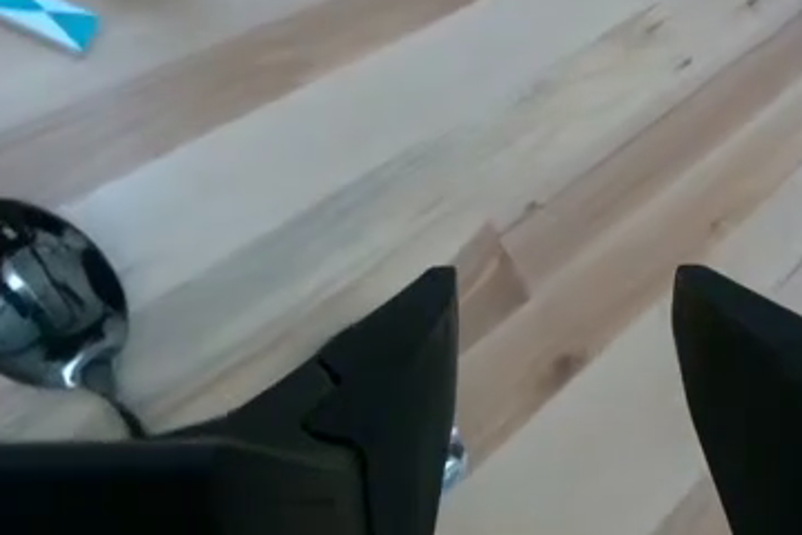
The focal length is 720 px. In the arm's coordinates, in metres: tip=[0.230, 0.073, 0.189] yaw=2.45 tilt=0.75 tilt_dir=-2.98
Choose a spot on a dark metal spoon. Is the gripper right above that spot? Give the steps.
Dark metal spoon: at (27, 279)
Spot straight below the gripper: (262, 309)
Error right in the image ~ -0.076 m
Error up in the image ~ 0.009 m
Image right, in the arm's axes = (cos(yaw), sin(yaw)) = (cos(2.45), sin(2.45)) = (-0.770, 0.638)
Image up, in the arm's axes = (-sin(yaw), cos(yaw)) = (-0.638, -0.770)
Move = error right * image right + error up * image up = -0.076 * (-0.770, 0.638) + 0.009 * (-0.638, -0.770) = (0.053, -0.055) m
Target = tip + move = (0.230, 0.073) + (0.053, -0.055) = (0.283, 0.018) m
Distance to move = sqrt(0.053**2 + (-0.055)**2) = 0.076 m
Lined up (within 0.02 m)? 0.076 >= 0.02, so no
